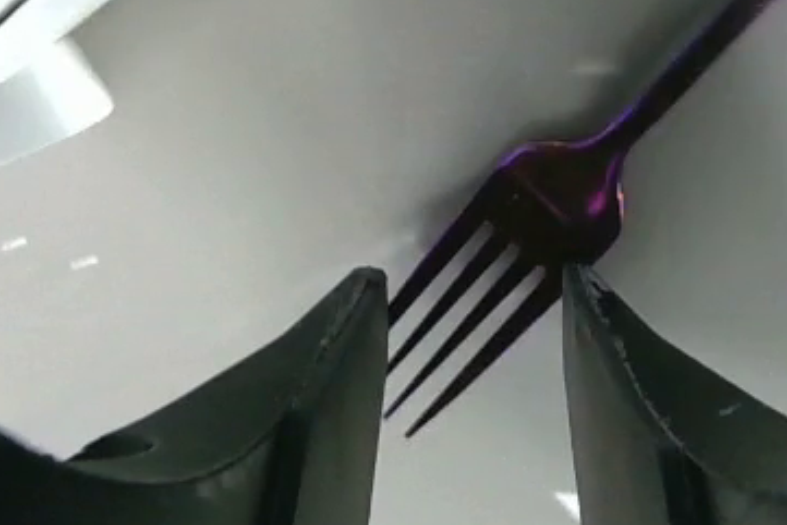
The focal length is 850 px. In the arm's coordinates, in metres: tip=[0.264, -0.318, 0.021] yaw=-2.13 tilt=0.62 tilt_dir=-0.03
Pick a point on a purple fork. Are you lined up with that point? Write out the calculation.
Purple fork: at (548, 208)
Going straight down, the gripper lands at: (487, 268)
Error right in the image ≈ 0.012 m
Error up in the image ≈ 0.013 m
Image right, in the arm's axes = (cos(yaw), sin(yaw)) = (cos(-2.13), sin(-2.13)) = (-0.531, -0.848)
Image up, in the arm's axes = (-sin(yaw), cos(yaw)) = (0.848, -0.531)
Move = error right × image right + error up × image up = 0.012 × (-0.531, -0.848) + 0.013 × (0.848, -0.531) = (0.005, -0.017) m
Target = tip + move = (0.264, -0.318) + (0.005, -0.017) = (0.269, -0.335) m
Distance to move = √(0.005² + (-0.017)²) = 0.018 m
Lined up (within 0.02 m)? 0.018 < 0.02, so yes
